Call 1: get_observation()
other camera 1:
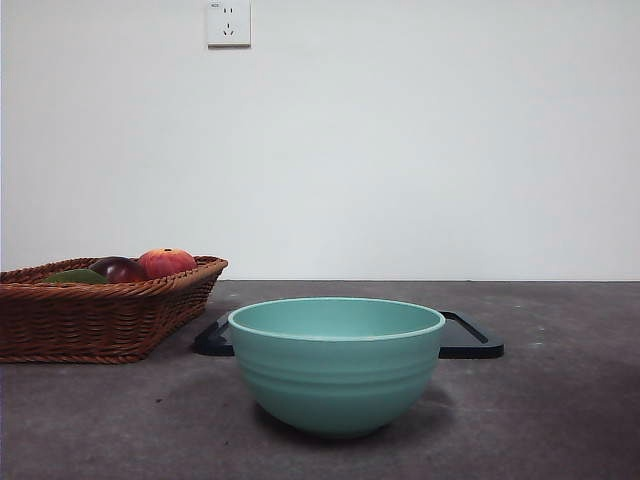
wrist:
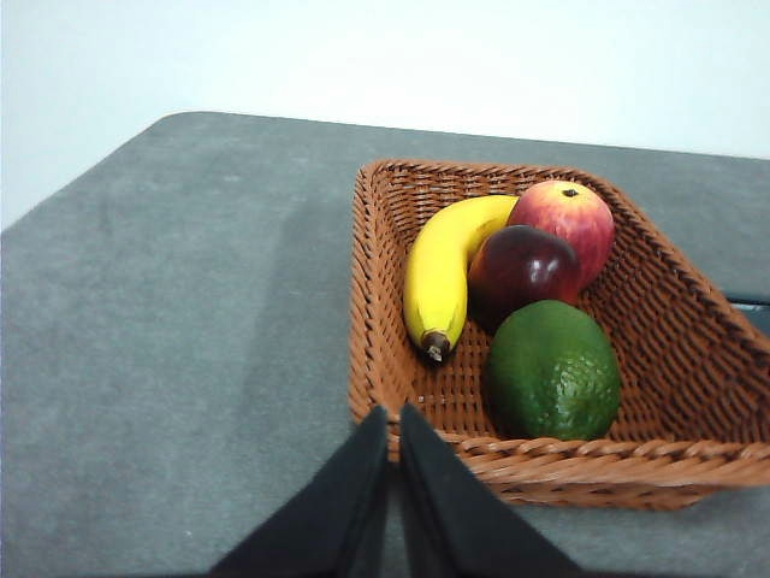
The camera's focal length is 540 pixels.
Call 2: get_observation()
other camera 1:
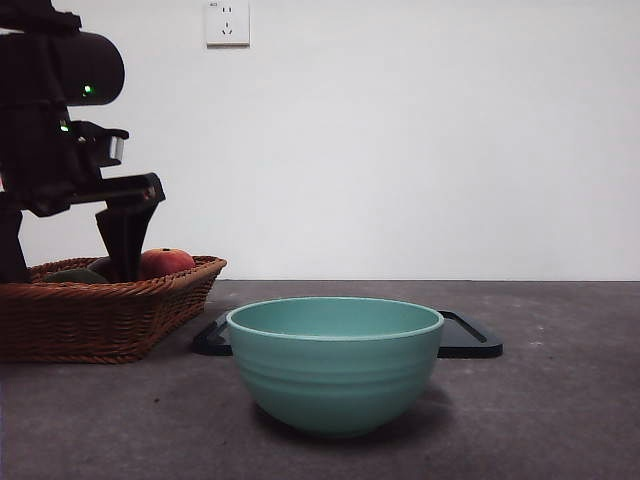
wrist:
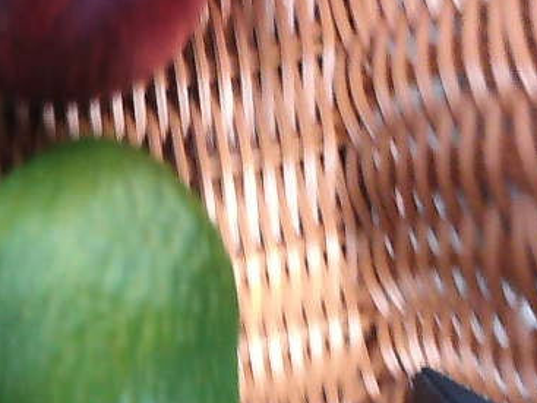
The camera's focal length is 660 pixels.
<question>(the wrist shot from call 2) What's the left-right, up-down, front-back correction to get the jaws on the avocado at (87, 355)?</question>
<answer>left 1.5 cm, up 1.4 cm, back 1.1 cm</answer>
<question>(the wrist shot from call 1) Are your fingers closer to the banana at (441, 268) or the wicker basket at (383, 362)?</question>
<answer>the wicker basket</answer>
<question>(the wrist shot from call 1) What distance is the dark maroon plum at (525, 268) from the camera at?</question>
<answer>29.7 cm</answer>
